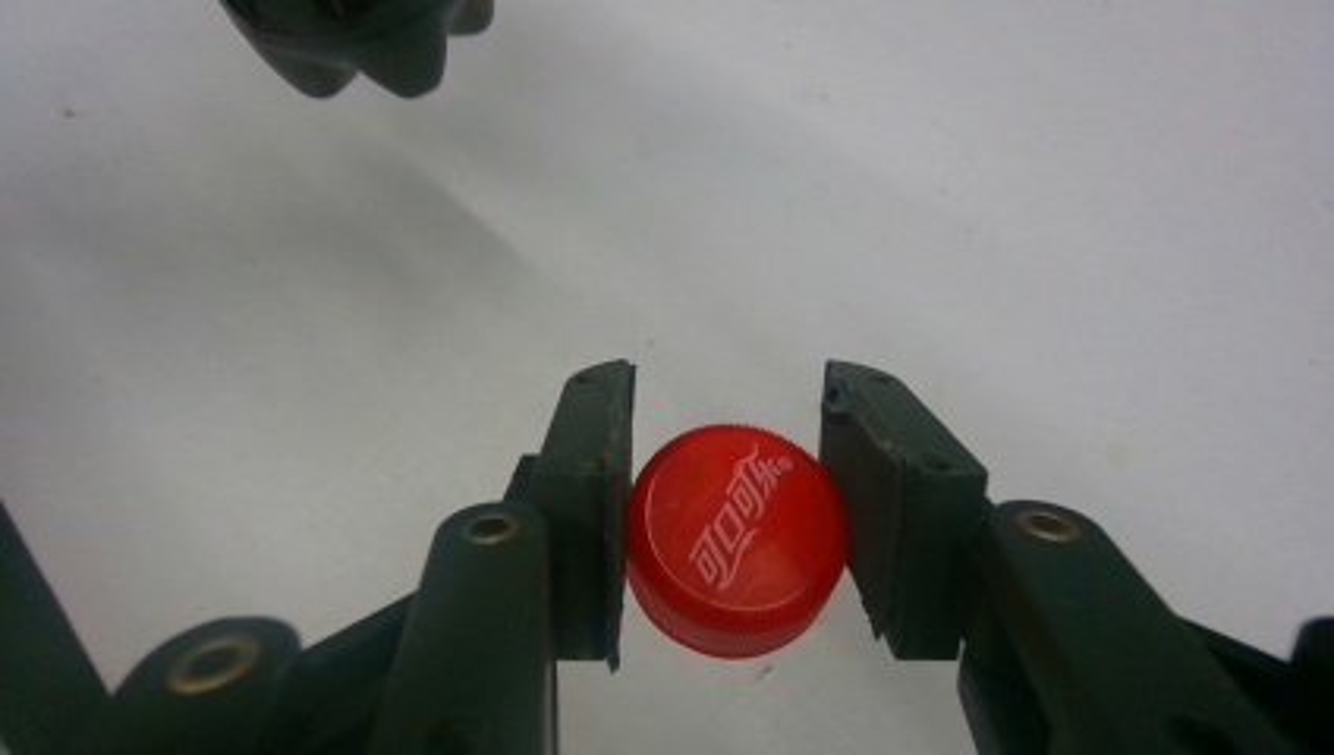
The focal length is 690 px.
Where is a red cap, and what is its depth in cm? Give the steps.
Location: (734, 520)
Opposite edges: (736, 426), (736, 655)
Size in pixels = 655 - 426 = 229 px
Real size ~ 2.8 cm
Depth = focal length * real size / size in pixels = 690 * 2.8 / 229 = 8.4 cm
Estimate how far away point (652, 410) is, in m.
0.20
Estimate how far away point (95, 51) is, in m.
0.28
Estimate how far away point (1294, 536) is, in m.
0.17
